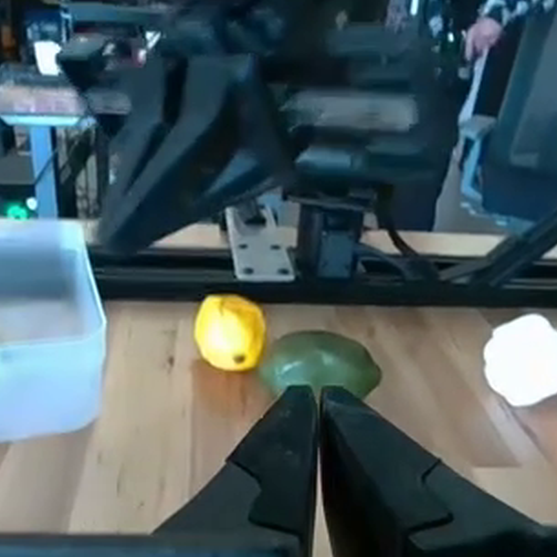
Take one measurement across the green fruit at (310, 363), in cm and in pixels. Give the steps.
Physical size: about 7.2 cm
Opposite edges: (262, 362), (377, 365)
Size in pixels = sqrt((377 - 262)^2 + (365 - 362)^2) = 115 px
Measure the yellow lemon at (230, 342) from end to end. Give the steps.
Physical size: about 5.2 cm
Opposite edges: (230, 294), (230, 369)
Size in pixels = 369 - 294 = 75 px
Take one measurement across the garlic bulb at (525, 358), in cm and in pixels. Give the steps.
Physical size: about 5.5 cm
Opposite edges: (509, 321), (543, 398)
Size in pixels = sqrt((543 - 509)^2 + (398 - 321)^2) = 84 px
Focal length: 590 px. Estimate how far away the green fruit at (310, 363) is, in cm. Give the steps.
Depth = focal length * physical size / size in pixels = 590 * 7.2 / 115 = 36.9 cm
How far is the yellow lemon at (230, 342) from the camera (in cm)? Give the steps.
Depth = focal length * physical size / size in pixels = 590 * 5.2 / 75 = 40.9 cm
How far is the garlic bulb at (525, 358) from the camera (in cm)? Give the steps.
Depth = focal length * physical size / size in pixels = 590 * 5.5 / 84 = 38.6 cm
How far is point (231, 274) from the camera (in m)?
0.51
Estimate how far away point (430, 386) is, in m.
0.42
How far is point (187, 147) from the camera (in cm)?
21.6
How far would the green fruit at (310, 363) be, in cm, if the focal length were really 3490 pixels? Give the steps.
Depth = focal length * physical size / size in pixels = 3490 * 7.2 / 115 = 218.5 cm
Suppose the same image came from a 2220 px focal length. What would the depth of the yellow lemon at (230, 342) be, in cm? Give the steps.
Depth = focal length * physical size / size in pixels = 2220 * 5.2 / 75 = 153.9 cm
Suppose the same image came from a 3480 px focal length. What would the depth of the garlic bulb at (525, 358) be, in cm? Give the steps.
Depth = focal length * physical size / size in pixels = 3480 * 5.5 / 84 = 227.9 cm
